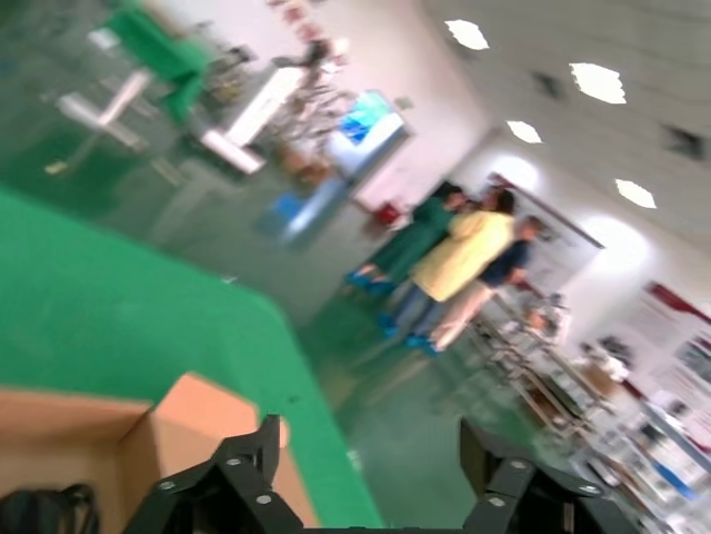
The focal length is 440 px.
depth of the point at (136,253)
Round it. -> 0.6 m
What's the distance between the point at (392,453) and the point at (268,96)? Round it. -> 3.2 m
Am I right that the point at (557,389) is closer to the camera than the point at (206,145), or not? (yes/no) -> No
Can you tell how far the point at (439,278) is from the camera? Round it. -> 3.5 m
